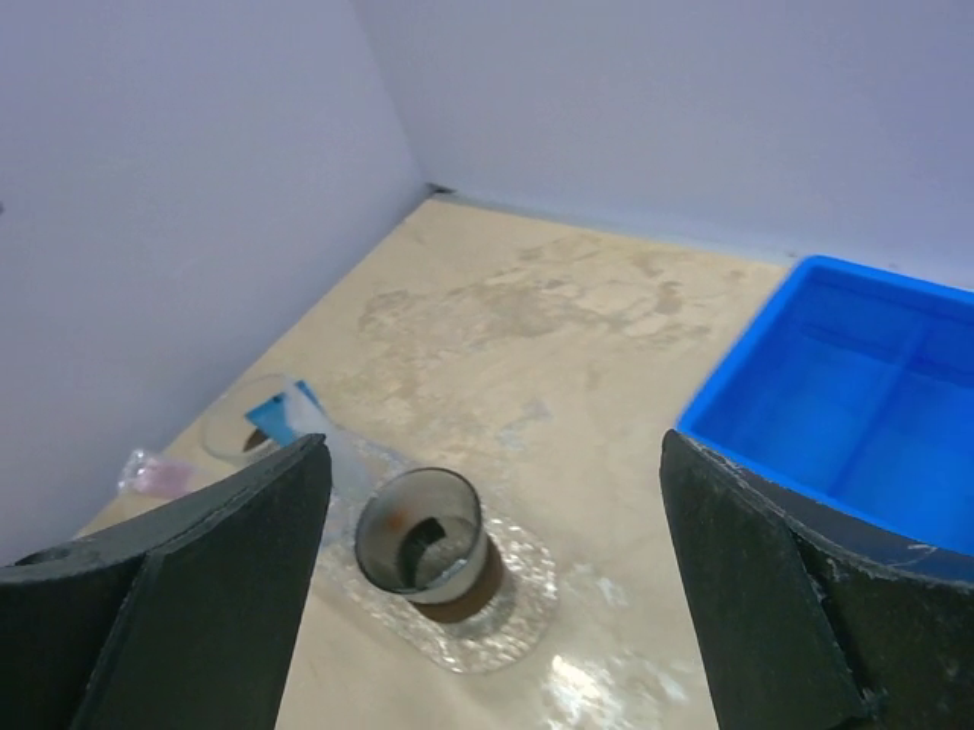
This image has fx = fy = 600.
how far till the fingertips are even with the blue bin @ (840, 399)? About 197 mm
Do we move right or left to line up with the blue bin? Right
